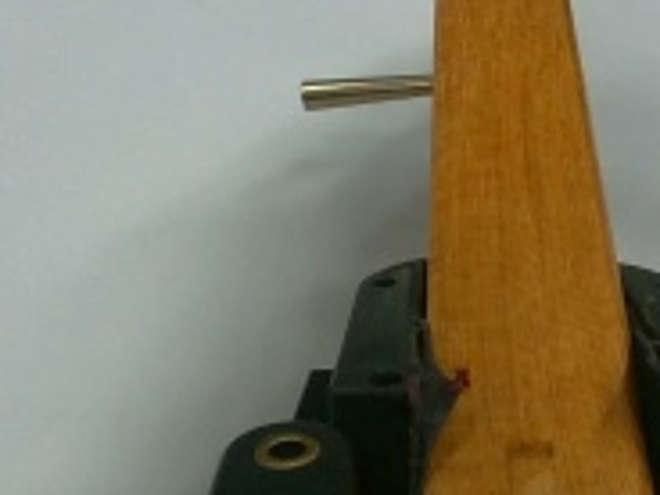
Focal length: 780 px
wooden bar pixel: <525, 234>
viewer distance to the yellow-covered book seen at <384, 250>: Not in frame.
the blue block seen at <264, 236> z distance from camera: Not in this picture.
